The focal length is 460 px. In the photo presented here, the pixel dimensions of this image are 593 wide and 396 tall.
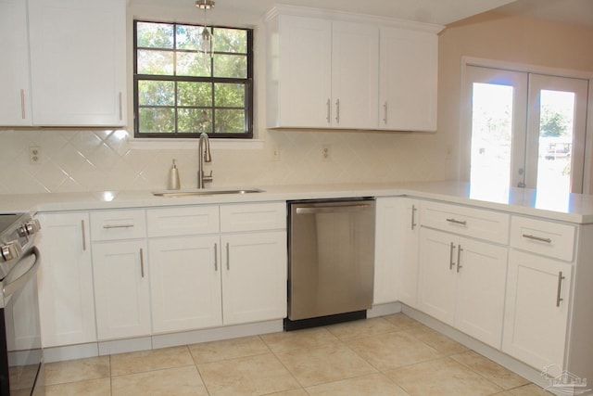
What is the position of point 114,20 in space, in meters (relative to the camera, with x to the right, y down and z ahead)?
(-1.05, -1.02, 2.65)

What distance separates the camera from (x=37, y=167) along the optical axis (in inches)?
113

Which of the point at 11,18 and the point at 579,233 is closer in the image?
the point at 579,233

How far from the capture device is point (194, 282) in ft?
8.70

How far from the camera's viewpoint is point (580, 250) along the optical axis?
1973mm

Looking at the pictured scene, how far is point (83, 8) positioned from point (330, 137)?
187 cm

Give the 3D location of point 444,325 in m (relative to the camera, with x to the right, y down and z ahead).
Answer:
(0.92, 0.79, 2.88)

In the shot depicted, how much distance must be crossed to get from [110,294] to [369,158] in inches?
86.1

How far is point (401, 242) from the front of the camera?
10.3 ft

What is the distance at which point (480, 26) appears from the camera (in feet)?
13.2

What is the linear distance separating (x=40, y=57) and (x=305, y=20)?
1.63 m

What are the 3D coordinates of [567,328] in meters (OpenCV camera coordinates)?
(1.19, 0.57, 2.02)

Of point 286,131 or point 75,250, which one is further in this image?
point 286,131

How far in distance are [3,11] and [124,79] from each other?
68cm

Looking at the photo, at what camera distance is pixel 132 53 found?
3.06 meters

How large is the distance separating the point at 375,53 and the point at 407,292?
5.59ft

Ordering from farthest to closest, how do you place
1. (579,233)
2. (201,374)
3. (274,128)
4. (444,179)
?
1. (444,179)
2. (274,128)
3. (201,374)
4. (579,233)

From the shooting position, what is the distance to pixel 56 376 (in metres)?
2.35

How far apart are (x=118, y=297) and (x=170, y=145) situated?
1098 millimetres

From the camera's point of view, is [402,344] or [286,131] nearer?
[402,344]

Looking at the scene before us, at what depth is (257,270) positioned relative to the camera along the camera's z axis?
2.78m

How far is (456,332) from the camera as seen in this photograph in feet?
9.11

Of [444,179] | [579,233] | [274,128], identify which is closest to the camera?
[579,233]
